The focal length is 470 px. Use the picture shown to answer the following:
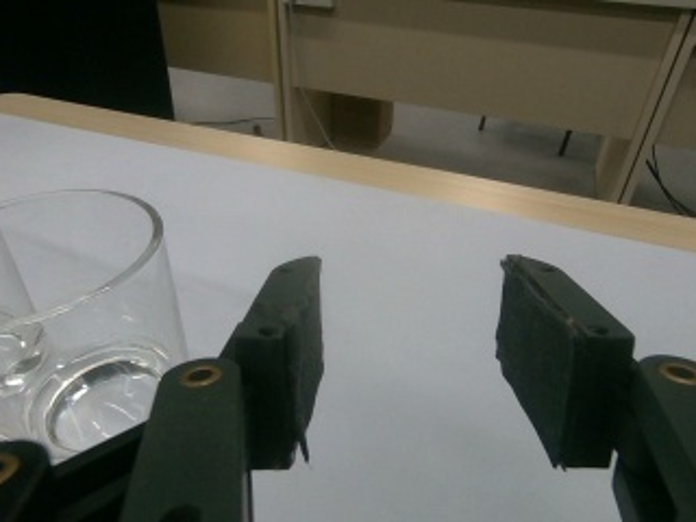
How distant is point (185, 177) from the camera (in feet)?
1.225

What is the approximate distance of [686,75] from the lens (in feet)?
4.024

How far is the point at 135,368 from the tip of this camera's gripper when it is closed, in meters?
0.094

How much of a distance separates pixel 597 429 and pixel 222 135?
481 millimetres

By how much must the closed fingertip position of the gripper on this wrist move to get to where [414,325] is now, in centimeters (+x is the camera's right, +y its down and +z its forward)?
(2.0, 2.6, 12.8)

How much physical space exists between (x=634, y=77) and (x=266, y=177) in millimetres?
1336

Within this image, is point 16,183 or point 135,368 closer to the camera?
point 135,368

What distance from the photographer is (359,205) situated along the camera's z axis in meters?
0.338

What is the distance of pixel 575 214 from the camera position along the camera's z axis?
1.219 feet

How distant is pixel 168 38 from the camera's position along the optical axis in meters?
1.814

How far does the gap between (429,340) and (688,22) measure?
1402 mm

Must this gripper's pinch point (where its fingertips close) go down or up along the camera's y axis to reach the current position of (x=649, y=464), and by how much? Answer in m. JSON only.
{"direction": "down", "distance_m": 0.021}

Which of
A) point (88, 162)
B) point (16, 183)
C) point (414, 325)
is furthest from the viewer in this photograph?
point (88, 162)

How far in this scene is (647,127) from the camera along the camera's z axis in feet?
4.365

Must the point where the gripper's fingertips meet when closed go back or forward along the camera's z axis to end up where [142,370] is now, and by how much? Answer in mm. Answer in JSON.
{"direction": "forward", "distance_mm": 43}

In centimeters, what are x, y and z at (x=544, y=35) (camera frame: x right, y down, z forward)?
(55.7, -63.7, 130.6)

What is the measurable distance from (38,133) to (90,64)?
1.086 m

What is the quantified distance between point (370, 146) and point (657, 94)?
1138 mm

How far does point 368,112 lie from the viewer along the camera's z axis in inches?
80.61

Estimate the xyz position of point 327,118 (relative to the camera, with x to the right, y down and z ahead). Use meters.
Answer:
(-0.087, -0.613, 2.042)

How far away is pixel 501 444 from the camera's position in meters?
0.184

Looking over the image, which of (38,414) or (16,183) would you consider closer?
(38,414)

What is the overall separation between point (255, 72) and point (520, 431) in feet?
5.874

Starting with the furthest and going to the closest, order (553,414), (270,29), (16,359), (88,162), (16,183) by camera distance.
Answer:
(270,29)
(88,162)
(16,183)
(16,359)
(553,414)

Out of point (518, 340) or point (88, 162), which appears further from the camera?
point (88, 162)

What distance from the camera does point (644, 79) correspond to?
127.7 centimetres

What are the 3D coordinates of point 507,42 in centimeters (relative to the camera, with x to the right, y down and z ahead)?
(46.7, -63.8, 135.4)
